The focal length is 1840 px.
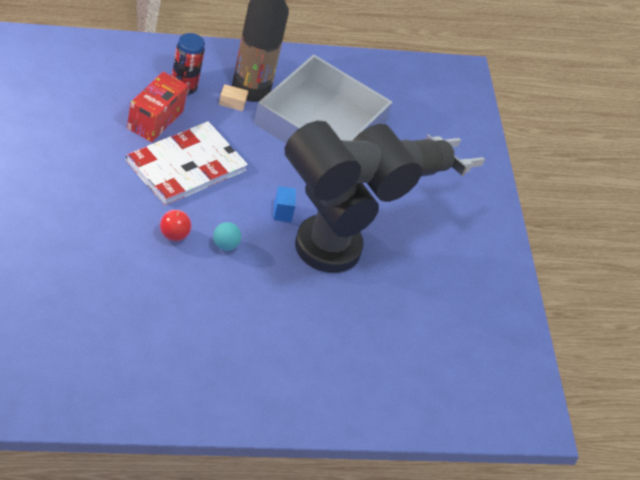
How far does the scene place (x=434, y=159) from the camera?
12.006ft

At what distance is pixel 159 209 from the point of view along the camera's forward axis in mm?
3758

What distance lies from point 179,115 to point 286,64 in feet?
1.02

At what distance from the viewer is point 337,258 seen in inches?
146.14

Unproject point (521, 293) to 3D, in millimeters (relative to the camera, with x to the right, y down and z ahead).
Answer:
(415, 110, 3790)

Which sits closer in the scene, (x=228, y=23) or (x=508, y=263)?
(x=508, y=263)

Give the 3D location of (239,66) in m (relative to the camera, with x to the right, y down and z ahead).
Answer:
(-0.174, -0.375, 3.972)

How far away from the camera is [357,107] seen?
13.344 feet

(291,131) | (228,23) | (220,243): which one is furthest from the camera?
(228,23)

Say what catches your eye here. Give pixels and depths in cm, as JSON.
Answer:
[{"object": "book", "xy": [186, 163], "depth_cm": 383.3}, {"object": "bin", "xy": [322, 102], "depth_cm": 405.7}]

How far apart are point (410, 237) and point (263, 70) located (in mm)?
489

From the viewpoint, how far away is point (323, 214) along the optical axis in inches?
143.28

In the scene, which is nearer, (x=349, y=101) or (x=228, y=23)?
(x=349, y=101)

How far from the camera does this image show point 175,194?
12.364ft

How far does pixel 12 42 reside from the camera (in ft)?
13.14

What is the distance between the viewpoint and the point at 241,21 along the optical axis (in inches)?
219.93

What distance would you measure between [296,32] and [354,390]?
7.418 feet

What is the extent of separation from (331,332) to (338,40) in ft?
7.01
